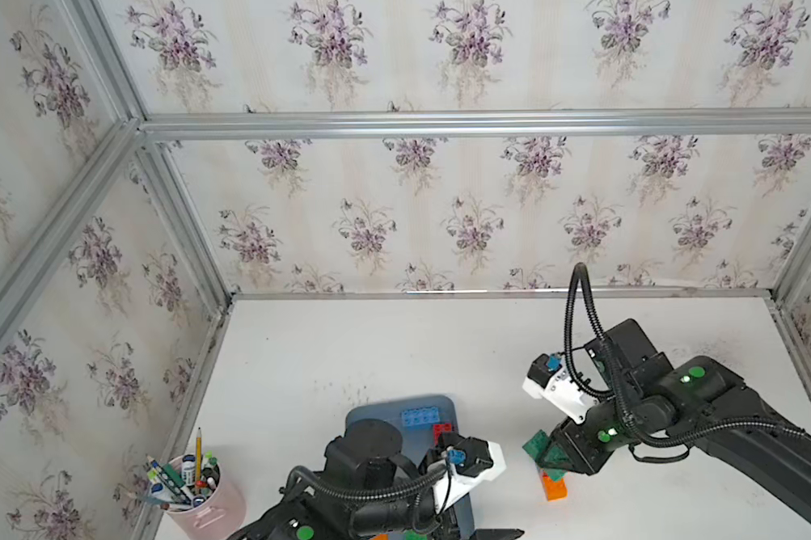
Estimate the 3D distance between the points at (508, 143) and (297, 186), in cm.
39.8
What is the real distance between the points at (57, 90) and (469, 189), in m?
0.636
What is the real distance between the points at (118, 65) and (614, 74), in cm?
75.8
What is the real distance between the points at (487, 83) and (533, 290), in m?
0.454
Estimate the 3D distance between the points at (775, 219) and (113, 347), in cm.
119.6
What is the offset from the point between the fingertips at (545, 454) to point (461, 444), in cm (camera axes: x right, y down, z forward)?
-10.8, -3.3, -11.9
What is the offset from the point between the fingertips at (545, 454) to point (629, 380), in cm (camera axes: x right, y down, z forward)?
7.3, -10.8, -16.7
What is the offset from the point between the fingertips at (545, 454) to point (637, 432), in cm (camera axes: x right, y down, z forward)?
7.5, -5.6, -19.4
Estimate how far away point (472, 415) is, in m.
1.051
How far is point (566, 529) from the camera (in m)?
0.927
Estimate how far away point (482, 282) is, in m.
1.260
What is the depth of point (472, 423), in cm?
104.1
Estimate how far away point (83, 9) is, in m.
0.811
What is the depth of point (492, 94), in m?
0.972
